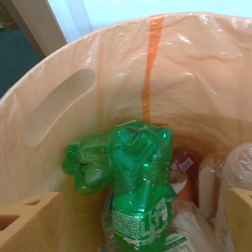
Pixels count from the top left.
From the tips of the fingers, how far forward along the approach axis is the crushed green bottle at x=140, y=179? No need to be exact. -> 0.06 m
